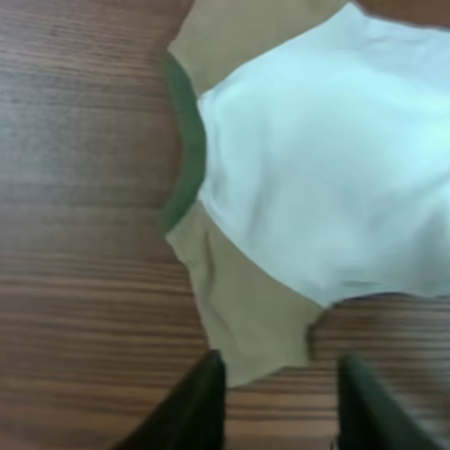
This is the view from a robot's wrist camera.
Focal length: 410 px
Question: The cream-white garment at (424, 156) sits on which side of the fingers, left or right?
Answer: Right

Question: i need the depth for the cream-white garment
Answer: Around 32.0 cm

